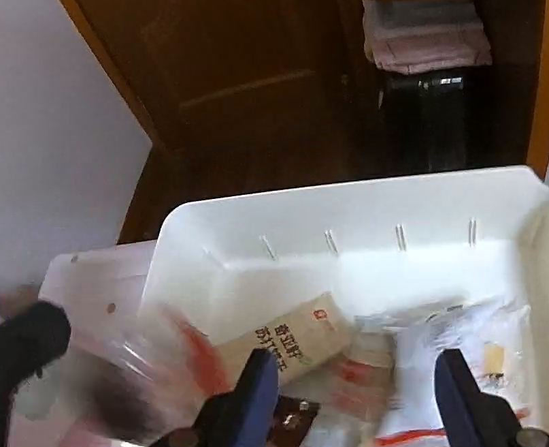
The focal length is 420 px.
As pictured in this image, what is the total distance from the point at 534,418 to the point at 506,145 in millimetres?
745

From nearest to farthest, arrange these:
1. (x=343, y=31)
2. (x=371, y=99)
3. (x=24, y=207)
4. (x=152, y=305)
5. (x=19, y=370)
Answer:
(x=19, y=370) < (x=152, y=305) < (x=24, y=207) < (x=343, y=31) < (x=371, y=99)

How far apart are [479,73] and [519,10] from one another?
0.929 ft

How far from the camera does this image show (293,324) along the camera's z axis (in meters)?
0.314

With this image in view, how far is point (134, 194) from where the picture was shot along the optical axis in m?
1.526

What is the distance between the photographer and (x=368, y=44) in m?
0.893

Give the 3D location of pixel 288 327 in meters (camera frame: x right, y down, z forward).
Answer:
(0.010, 0.079, 0.312)

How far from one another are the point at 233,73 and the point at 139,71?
356 mm

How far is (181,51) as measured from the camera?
1334 millimetres

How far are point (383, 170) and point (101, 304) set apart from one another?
1.016 m

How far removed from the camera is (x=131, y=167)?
1.531m

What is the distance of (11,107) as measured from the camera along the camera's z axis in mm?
990

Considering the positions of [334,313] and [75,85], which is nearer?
[334,313]

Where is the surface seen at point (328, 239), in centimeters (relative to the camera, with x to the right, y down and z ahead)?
(4.5, 1.3, 34.7)

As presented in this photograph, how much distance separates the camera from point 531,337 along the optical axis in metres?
0.260

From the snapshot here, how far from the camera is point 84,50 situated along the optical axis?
1.274m

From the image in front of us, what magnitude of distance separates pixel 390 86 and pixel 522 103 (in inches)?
13.28

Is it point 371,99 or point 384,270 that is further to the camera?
point 371,99

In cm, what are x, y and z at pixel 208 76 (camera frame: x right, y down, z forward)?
(-24.9, -51.8, 141.2)

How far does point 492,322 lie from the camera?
0.221 m

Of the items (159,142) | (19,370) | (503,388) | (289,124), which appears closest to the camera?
(19,370)

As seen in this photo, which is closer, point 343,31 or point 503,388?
point 503,388

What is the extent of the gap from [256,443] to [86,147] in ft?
4.599
